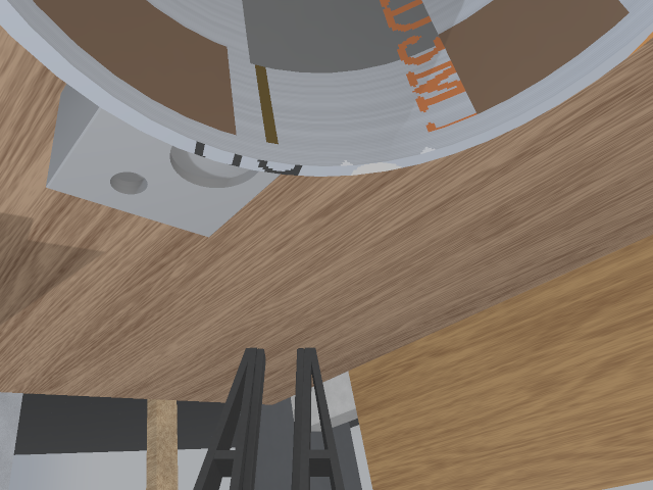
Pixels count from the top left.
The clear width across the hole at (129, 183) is 0.010 m.
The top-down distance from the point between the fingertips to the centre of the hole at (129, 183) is 0.039 m.
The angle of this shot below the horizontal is 31 deg.
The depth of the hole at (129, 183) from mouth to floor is 0.005 m.
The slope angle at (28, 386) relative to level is 0 deg.
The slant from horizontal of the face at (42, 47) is 1 deg.
